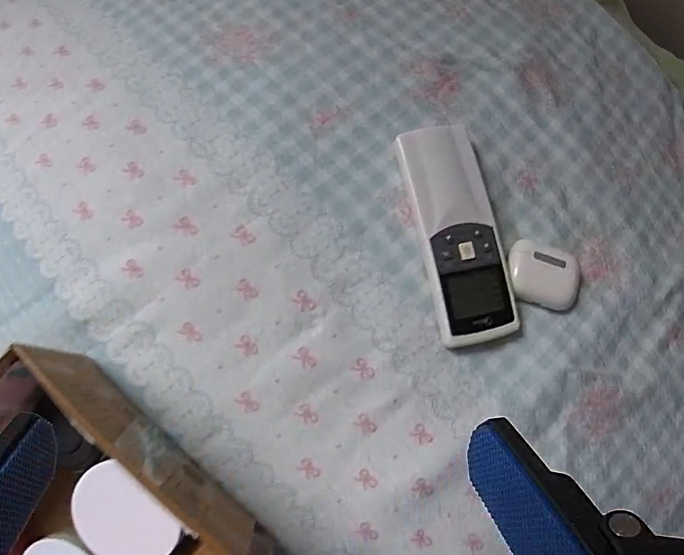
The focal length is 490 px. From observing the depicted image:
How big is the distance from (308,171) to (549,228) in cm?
19.9

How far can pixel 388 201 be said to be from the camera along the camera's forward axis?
1.249ft

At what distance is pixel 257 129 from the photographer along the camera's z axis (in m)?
0.379

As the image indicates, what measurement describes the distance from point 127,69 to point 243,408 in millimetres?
292

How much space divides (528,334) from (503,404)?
0.055 metres

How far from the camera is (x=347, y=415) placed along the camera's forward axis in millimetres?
341

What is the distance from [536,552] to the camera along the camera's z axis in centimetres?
7.8

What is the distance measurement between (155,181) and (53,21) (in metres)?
0.204

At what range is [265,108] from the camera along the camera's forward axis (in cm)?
38.6

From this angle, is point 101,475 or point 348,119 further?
point 348,119

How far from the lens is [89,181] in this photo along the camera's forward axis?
12.86 inches

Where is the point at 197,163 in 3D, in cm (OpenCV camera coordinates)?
(-10.8, -8.9, 35.7)

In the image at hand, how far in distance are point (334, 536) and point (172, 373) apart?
165 millimetres

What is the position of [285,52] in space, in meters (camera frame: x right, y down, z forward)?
(-0.044, -0.202, 0.406)

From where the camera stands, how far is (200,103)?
37.2 cm

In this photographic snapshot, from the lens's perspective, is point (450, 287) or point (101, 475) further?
point (450, 287)

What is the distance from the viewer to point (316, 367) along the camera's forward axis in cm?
34.5

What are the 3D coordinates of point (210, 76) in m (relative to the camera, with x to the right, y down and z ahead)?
(-0.105, -0.172, 0.381)

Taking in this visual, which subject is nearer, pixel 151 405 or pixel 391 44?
pixel 151 405

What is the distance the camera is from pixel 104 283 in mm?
312

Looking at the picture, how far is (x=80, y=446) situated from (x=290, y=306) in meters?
0.177
